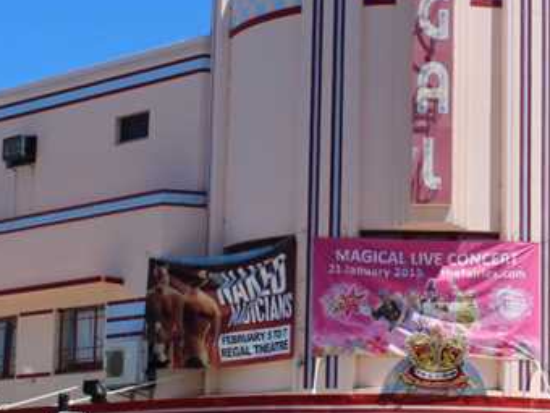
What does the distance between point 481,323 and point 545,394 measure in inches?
63.6

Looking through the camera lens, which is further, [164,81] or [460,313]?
[164,81]

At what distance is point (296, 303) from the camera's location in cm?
2929

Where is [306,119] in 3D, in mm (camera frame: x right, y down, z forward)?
(549, -1515, 30419)

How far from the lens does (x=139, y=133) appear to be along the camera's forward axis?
115 feet

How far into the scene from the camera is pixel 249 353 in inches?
1176

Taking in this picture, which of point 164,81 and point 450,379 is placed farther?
point 164,81

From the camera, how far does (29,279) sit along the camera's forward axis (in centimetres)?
3428

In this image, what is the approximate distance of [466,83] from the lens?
2989 cm

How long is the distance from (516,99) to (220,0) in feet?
20.7

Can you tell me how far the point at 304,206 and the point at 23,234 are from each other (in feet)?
23.6

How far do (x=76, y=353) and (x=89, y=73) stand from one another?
20.1ft

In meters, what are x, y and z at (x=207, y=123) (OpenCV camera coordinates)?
(-1.26, -1.56, 33.31)

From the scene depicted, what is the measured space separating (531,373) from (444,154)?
3.92 meters

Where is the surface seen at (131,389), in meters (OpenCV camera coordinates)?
(-2.52, 3.23, 31.18)

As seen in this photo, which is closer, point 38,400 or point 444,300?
point 444,300

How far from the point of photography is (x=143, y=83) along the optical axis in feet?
115

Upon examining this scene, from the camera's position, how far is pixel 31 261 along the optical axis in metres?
34.3

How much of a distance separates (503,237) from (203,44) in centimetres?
761

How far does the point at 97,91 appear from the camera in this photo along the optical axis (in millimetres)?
36170

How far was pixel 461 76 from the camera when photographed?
97.5 feet
